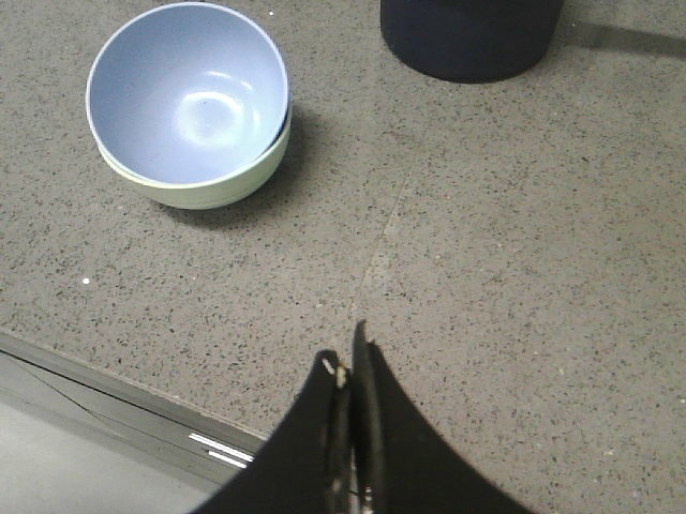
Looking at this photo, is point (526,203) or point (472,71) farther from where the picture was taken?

point (472,71)

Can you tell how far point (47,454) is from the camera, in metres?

about 1.041 m

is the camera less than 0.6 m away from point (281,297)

yes

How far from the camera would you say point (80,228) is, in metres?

about 0.385 m

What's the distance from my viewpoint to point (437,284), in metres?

about 0.349 m

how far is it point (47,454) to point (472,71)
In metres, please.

about 1.063 m

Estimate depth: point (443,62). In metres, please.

about 0.444 m

